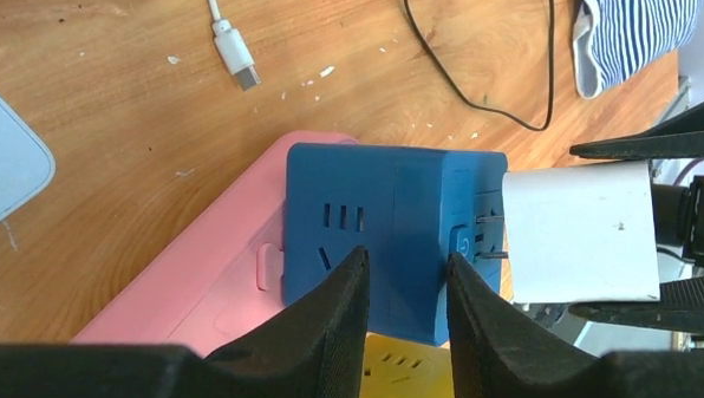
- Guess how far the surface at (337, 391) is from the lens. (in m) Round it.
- 0.08 m
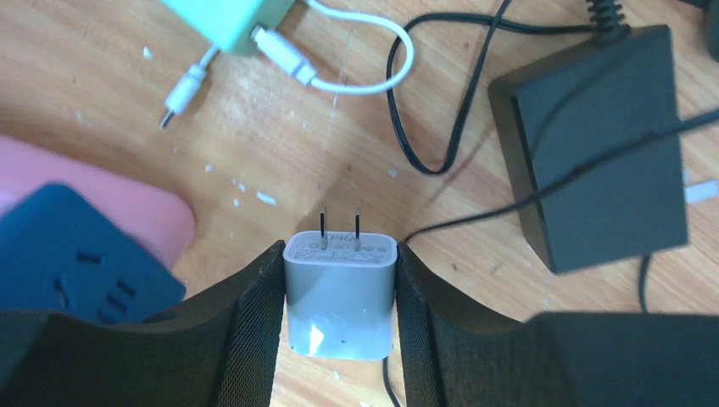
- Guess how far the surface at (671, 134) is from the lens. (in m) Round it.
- 0.11 m
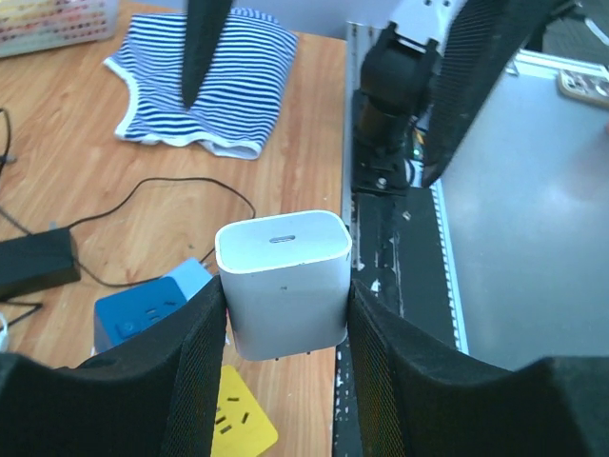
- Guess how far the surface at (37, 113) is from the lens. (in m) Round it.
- 0.49 m
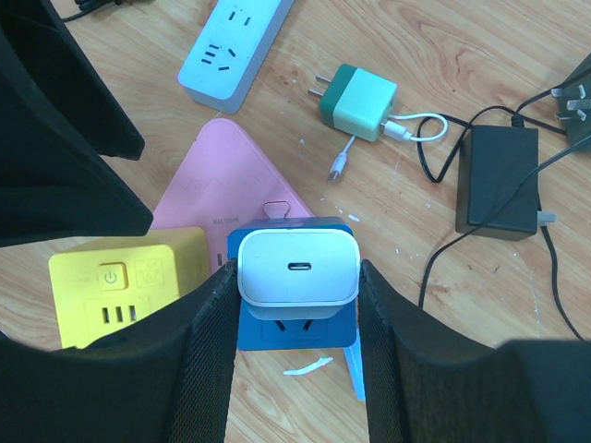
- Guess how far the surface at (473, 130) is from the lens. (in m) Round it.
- 0.26 m
